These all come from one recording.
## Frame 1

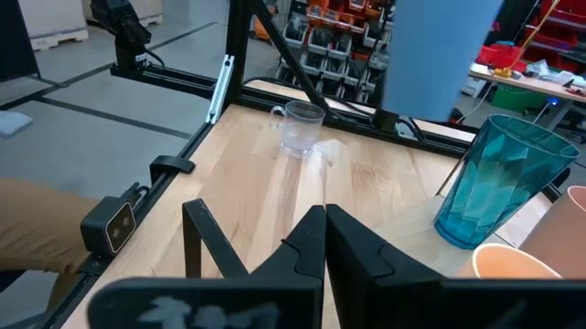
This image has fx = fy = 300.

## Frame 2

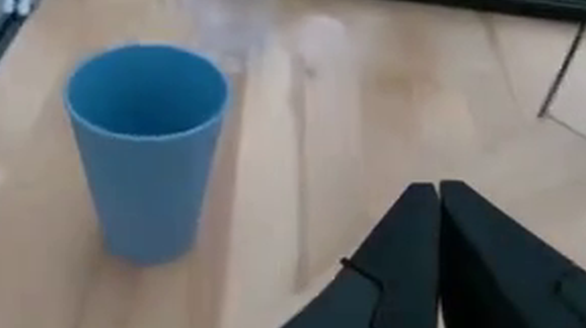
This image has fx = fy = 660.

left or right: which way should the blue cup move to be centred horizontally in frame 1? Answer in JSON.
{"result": "left"}
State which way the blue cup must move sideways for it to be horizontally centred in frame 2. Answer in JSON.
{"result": "right"}
